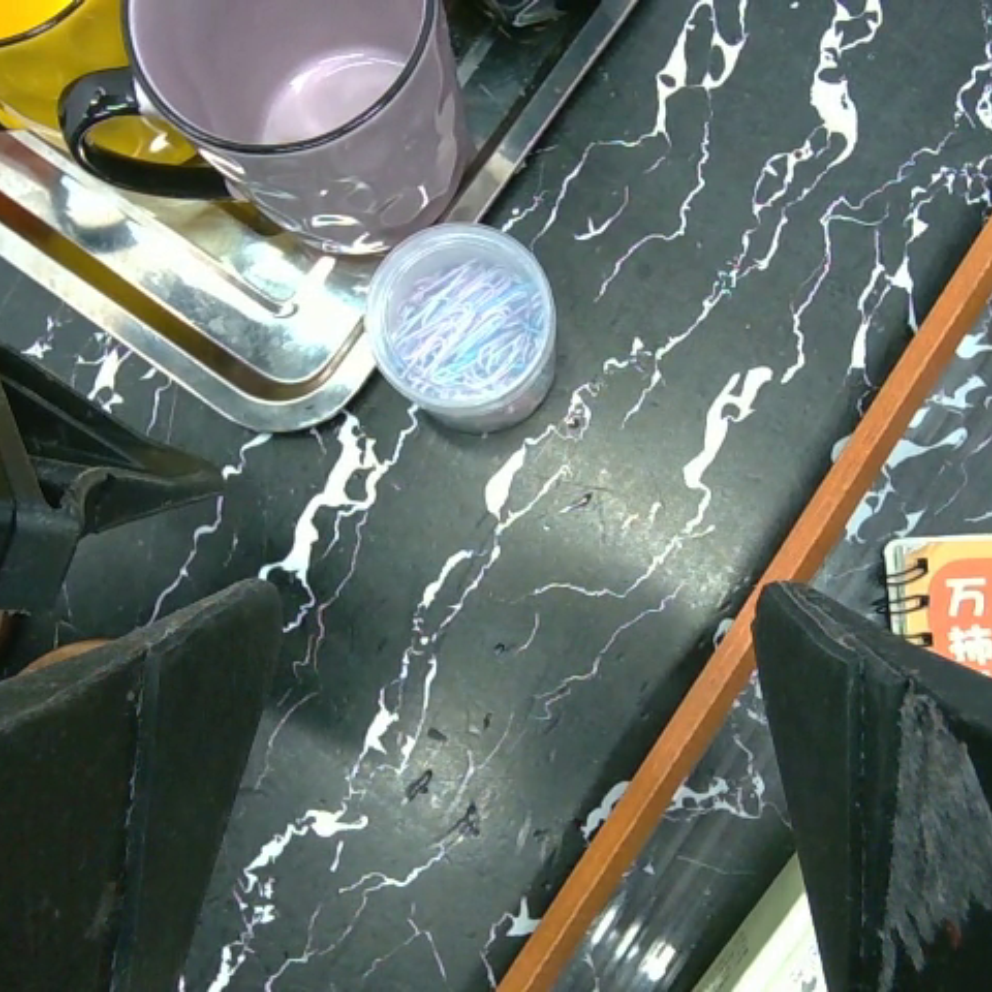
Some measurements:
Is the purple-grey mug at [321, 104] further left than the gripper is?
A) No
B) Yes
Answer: B)
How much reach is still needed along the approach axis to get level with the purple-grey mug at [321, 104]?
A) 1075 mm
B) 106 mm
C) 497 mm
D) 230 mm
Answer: D)
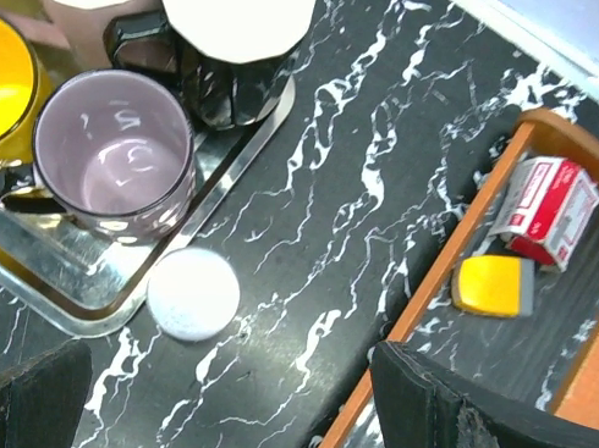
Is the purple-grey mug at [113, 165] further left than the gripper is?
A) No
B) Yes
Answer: B)
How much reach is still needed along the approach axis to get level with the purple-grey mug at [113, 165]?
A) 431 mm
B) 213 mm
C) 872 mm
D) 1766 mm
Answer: B)
